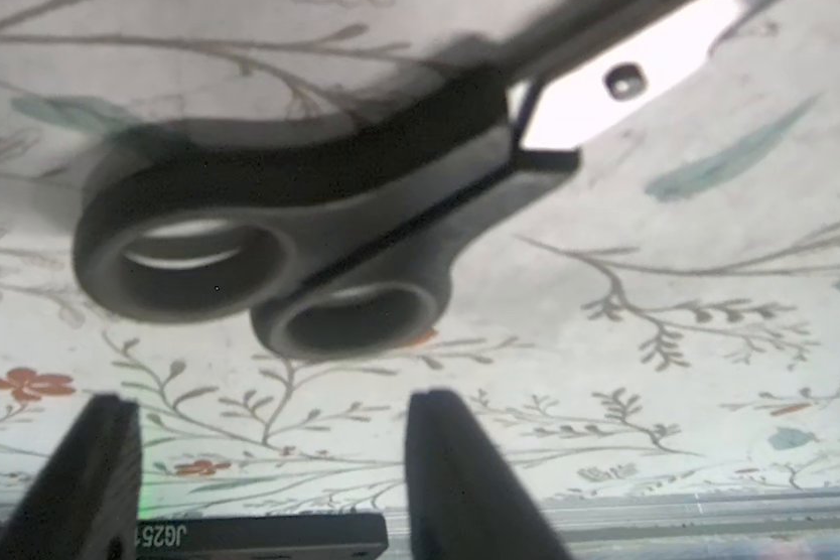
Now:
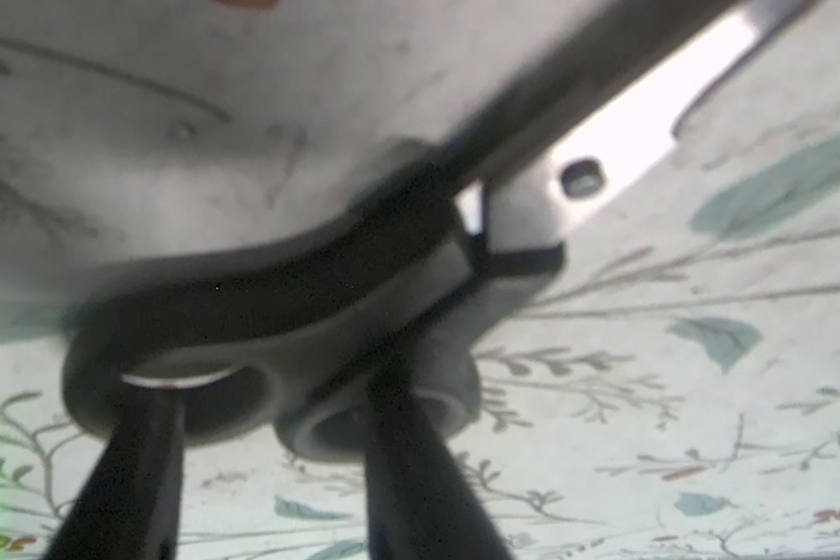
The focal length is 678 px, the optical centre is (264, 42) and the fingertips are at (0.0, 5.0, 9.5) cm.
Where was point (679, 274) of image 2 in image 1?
out of view
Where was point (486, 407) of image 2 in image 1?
[662, 350]
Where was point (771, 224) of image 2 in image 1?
out of view
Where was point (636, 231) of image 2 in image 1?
out of view
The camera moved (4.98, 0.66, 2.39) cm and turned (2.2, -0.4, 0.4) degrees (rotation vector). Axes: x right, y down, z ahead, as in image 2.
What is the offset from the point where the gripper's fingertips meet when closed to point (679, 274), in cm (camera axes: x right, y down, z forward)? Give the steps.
Match in image 1: out of view, so can't triangulate
Estimated depth ≈ 9.4 cm
Right of the camera ≈ 5.8 cm
Down from the camera ≈ 3.0 cm
Offset = (right, down, depth) − fingertips = (5.8, 3.0, 9.4) − (0.0, 5.0, 9.5) = (5.8, -2.0, -0.1) cm
Between the fingers? no
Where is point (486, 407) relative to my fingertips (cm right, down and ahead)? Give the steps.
Match in image 1: (662, 350)
Lens distortion: small
With the camera's turn undone = (662, 350) rotated by (-2.2, 0.4, -0.4) degrees = (678, 380)
Shift in x = 678 − 486 = 192 px
Pixels from centre = 678 − 264 = 414 px
Depth = (focal length × move right − pixels from centre × move ahead) / shift = (678 × 4.98 − 414 × 2.39) / 192 = (3376.44 − 989.46) / 192 = 2386.98 / 192 = 12.4 cm
Right of the camera ≈ 4.1 cm
Down from the camera ≈ 6.3 cm
Offset = (right, down, depth) − fingertips = (4.1, 6.3, 12.4) − (0.0, 5.0, 9.5) = (4.1, 1.3, 2.9) cm
Between the fingers? no
